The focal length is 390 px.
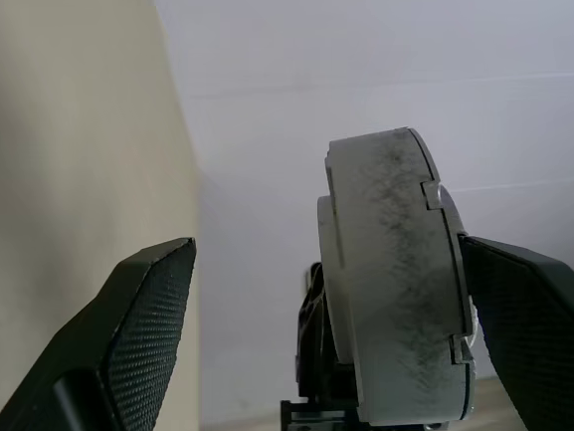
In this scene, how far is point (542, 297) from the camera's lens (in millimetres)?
69

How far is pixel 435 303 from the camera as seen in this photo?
95 millimetres

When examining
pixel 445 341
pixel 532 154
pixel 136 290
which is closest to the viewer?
pixel 136 290

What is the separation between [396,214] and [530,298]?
39 mm

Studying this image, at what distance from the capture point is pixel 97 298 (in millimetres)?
68

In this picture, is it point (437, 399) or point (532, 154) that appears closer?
point (437, 399)

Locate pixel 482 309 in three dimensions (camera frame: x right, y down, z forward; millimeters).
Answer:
(43, 20, 85)

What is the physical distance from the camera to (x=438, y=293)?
0.312 feet

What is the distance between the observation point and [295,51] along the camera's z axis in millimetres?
594

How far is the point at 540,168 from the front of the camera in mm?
821

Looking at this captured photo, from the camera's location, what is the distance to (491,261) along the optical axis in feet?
0.28

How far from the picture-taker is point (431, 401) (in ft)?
0.32

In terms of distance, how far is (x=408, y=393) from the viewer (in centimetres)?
9.7

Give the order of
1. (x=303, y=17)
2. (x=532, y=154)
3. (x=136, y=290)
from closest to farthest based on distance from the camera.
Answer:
1. (x=136, y=290)
2. (x=303, y=17)
3. (x=532, y=154)

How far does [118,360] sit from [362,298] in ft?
0.19

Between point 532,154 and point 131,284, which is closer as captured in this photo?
point 131,284

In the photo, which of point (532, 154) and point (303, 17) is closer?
point (303, 17)

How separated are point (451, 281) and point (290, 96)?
595 mm

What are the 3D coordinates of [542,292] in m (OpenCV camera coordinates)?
(0.045, 0.014, 0.069)

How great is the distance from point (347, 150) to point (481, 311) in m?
0.06

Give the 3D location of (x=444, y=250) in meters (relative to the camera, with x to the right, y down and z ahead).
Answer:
(0.039, 0.009, 0.097)

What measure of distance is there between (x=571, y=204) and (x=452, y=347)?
39.39 inches

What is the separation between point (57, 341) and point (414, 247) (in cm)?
7.9
